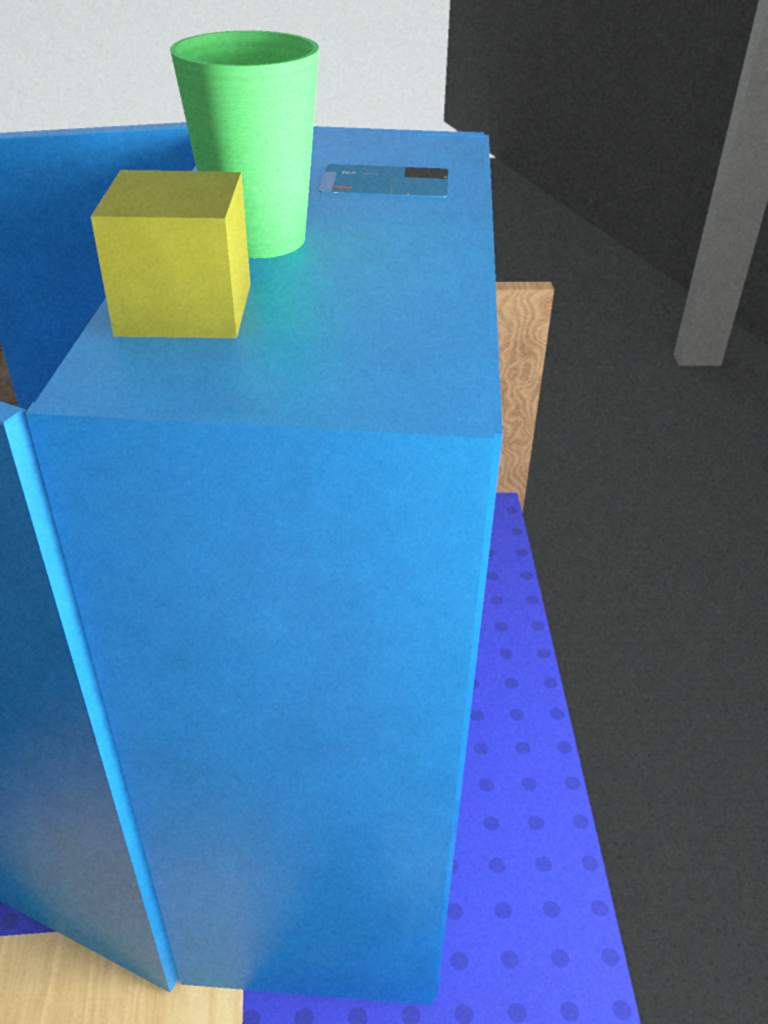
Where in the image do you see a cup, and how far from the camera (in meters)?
(254, 124), 0.481 meters

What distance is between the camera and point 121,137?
0.715 meters

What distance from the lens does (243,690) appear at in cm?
51.4

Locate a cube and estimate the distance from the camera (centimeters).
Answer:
[173, 253], 43.4 centimeters

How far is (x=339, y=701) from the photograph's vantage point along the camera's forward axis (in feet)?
1.686

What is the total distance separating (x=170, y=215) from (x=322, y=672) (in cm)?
24.4

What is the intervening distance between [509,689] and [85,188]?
2.106ft

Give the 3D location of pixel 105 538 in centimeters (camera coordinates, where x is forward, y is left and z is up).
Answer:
(44.9, 13.5, -1.3)

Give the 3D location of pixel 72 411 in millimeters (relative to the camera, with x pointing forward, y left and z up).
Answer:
(407, 137, 44)

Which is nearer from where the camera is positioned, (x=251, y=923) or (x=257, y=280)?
(x=257, y=280)

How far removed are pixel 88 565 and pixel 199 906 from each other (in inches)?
13.14

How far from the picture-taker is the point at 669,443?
2.622 meters

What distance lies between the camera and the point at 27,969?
2.502ft

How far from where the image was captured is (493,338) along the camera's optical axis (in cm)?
46.5

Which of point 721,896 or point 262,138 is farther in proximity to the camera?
point 721,896

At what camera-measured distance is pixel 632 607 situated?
83.10 inches

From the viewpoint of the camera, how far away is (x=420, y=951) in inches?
27.15

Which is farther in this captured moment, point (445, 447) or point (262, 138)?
point (262, 138)

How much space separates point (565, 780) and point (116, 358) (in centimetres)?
65.5
